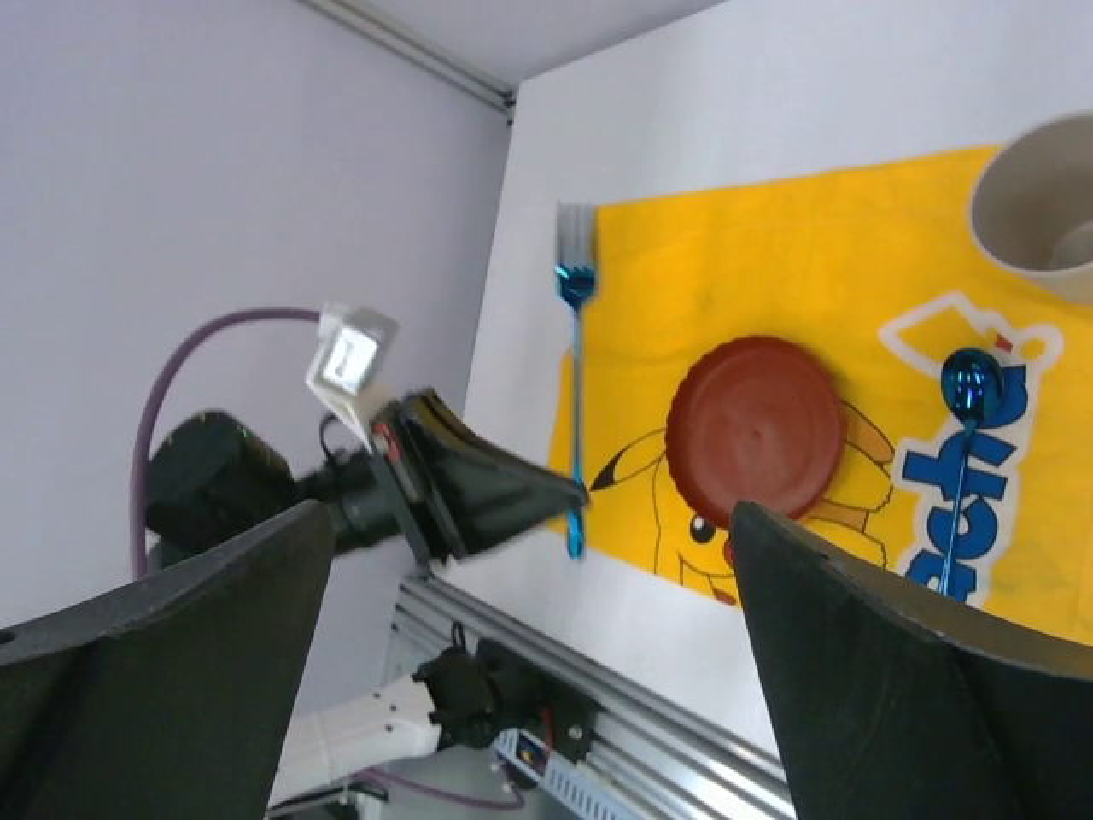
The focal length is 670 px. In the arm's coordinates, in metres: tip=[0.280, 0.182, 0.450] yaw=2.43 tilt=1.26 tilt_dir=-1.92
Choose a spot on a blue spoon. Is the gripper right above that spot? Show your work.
Blue spoon: at (974, 383)
Where the gripper would land: (1010, 550)
Offset right in the picture ≈ -0.002 m
Offset up in the picture ≈ 0.111 m
Picture right, in the arm's axes = (cos(yaw), sin(yaw)) = (cos(2.43), sin(2.43)) = (-0.757, 0.653)
Picture up, in the arm's axes = (-sin(yaw), cos(yaw)) = (-0.653, -0.757)
Move = offset right × picture right + offset up × picture up = -0.002 × (-0.757, 0.653) + 0.111 × (-0.653, -0.757) = (-0.071, -0.085) m
New position = tip + move = (0.280, 0.182) + (-0.071, -0.085) = (0.209, 0.097) m
Distance to move = √((-0.071)² + (-0.085)²) = 0.111 m
Lined up (within 0.02 m)? 0.111 ≥ 0.02, so no
